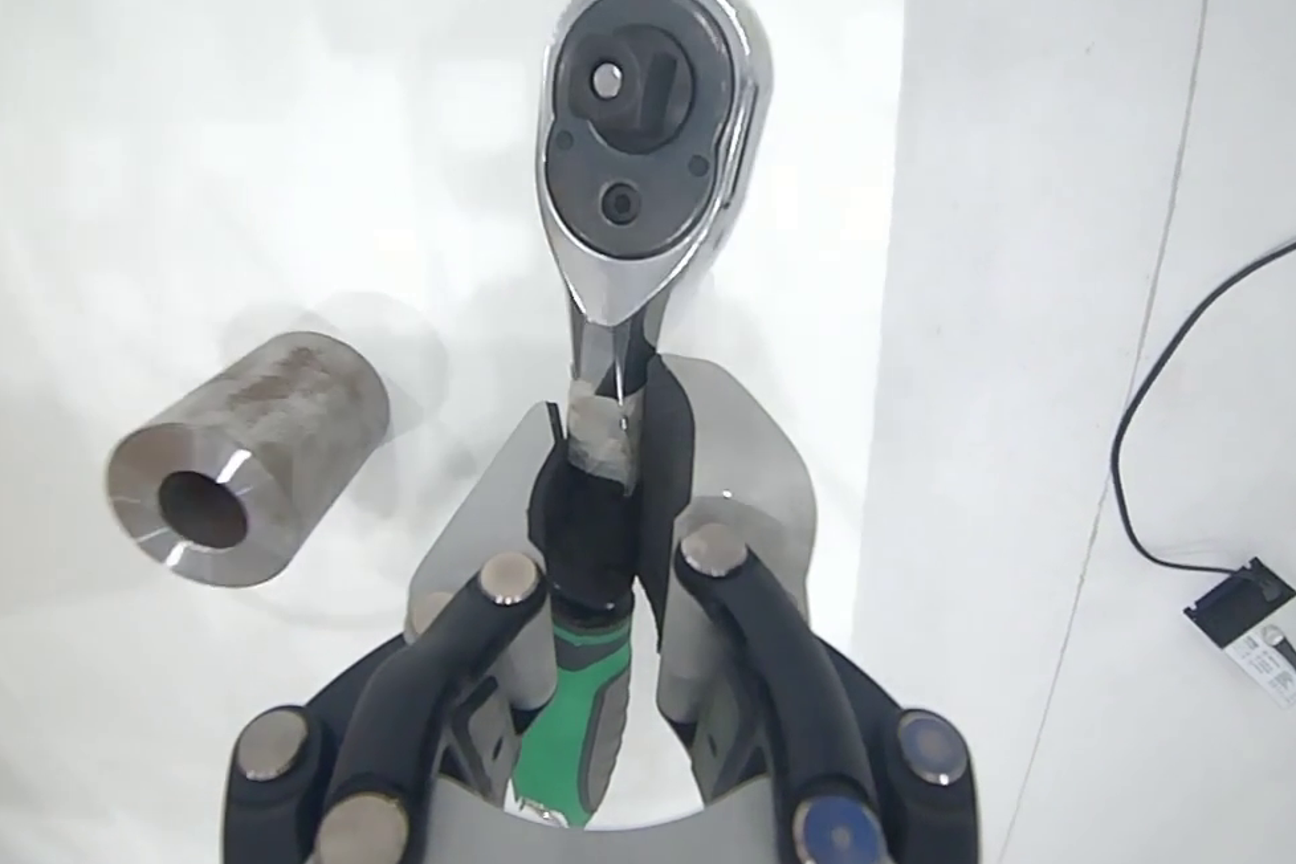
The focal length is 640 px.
> Which way, rightward or leftward in the camera's view, must the ratchet wrench seen at 652,153 be slid to knock into the metal cylinder seen at 245,475?
1. leftward 2. rightward
1
> Which way would a fan aimed from the metal cylinder seen at 245,475 at the ratchet wrench seen at 652,153 push the air, right or left as seen by the camera?
1. right 2. left
1
> If the image were displayed upside down on a monitor, which of the metal cylinder seen at 245,475 or the ratchet wrench seen at 652,153 would a viewer see further down the screen?
1. the metal cylinder 2. the ratchet wrench
2
